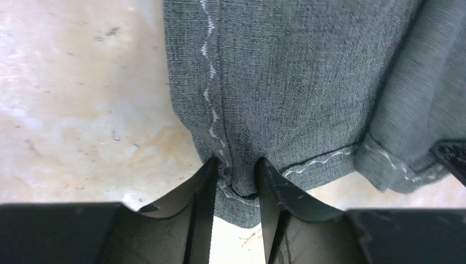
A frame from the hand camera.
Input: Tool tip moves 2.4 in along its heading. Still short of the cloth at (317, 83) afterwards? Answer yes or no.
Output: No.
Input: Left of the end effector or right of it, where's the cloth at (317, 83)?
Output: Right, judging by the image.
